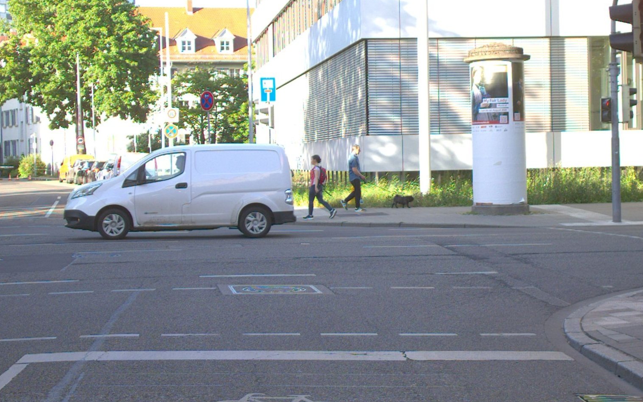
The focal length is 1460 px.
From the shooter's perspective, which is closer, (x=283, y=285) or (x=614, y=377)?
(x=614, y=377)

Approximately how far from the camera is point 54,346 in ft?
40.0

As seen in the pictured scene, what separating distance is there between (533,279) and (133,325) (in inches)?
253

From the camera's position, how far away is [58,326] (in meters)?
13.7

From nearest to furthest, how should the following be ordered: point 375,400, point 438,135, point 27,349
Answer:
point 375,400, point 27,349, point 438,135

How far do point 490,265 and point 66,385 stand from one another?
10747 mm

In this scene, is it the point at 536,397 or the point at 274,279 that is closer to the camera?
the point at 536,397

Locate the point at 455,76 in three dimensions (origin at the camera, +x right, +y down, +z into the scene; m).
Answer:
(4.36, -4.03, 47.24)

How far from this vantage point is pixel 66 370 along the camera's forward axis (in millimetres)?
10703

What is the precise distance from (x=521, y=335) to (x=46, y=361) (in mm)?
4268

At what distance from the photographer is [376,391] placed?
989 centimetres

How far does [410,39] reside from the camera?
47.1 m

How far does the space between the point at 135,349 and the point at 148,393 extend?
217 cm

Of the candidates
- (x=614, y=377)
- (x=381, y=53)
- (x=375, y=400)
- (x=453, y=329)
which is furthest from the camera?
(x=381, y=53)

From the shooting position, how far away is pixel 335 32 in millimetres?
57000

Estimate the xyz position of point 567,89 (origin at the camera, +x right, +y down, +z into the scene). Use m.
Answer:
(8.04, -3.63, 47.69)

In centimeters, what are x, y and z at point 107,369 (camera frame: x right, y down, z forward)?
(-157, 123, 1070)

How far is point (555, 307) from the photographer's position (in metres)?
15.1

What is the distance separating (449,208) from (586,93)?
37.6 feet

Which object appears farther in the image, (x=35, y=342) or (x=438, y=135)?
(x=438, y=135)

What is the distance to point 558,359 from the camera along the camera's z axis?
37.7ft

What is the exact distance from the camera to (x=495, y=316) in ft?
47.4

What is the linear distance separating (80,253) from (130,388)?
13.7 meters
